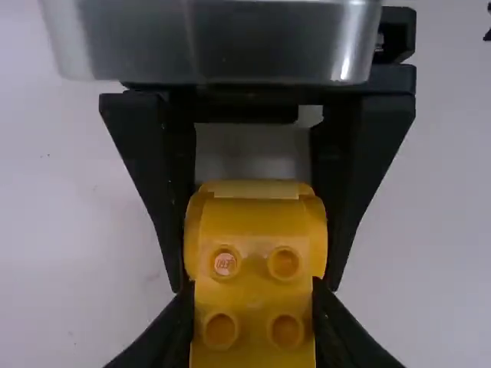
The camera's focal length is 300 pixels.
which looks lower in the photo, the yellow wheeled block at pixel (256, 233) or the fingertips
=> The fingertips
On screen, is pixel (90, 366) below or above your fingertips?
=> Below
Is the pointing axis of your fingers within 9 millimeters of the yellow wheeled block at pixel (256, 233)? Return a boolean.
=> False
